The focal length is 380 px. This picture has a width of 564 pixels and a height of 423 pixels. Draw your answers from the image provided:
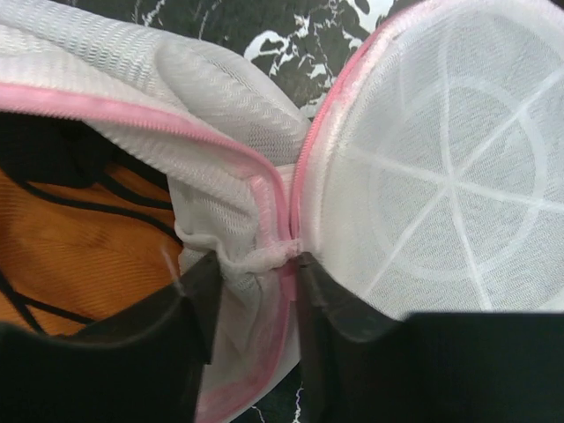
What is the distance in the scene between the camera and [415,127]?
16.2cm

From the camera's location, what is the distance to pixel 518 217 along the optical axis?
0.584ft

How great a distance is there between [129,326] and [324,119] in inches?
3.85

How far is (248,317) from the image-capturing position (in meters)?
0.139

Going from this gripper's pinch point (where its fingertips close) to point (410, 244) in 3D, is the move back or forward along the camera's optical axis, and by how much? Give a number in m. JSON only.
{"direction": "forward", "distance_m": 0.024}

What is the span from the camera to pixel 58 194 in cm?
14.3

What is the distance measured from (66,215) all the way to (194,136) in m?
0.073

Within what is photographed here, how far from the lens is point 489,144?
0.562 feet

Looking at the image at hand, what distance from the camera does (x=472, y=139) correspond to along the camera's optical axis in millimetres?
170

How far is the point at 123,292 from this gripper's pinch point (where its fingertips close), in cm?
5.8

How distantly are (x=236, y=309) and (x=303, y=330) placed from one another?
0.033 m

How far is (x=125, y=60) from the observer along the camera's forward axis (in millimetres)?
104

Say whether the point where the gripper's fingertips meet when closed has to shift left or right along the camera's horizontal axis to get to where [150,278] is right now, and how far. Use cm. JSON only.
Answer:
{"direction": "left", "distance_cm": 4.6}

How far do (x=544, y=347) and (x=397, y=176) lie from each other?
0.137 meters

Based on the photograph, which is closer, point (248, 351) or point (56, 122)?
point (56, 122)

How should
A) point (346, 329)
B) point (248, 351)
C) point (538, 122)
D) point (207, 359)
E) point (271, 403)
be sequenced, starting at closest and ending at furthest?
point (346, 329)
point (207, 359)
point (248, 351)
point (538, 122)
point (271, 403)

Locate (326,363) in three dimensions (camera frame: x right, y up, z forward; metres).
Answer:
(0.009, -0.029, 0.073)

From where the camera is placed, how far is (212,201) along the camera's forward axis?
128mm

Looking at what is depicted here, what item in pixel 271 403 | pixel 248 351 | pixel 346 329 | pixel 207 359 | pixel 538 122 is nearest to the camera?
pixel 346 329

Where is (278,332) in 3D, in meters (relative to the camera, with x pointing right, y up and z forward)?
(-0.001, -0.046, 0.143)

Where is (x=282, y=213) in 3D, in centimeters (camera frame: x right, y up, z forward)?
(0.0, -0.1, 13.8)

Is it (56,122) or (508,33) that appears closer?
(56,122)

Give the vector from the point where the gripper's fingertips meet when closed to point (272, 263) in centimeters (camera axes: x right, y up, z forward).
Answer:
(0.7, 0.1, -1.7)

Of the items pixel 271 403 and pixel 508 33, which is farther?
pixel 271 403

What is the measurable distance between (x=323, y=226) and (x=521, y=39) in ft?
0.367

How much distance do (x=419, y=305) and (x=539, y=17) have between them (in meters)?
0.130

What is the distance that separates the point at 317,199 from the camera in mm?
141
